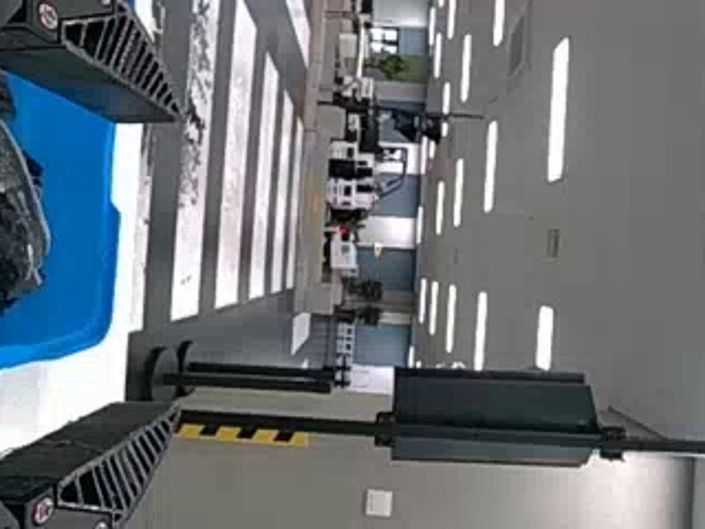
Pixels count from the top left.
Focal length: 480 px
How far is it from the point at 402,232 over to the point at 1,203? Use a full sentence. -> Between the point at 402,232 and the point at 1,203, the distance is 10.77 m.
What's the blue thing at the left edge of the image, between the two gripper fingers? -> A blue plastic bin
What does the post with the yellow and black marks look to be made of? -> It looks like black-painted metal.
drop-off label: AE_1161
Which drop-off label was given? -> AE_1161
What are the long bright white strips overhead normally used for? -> Lighting the room
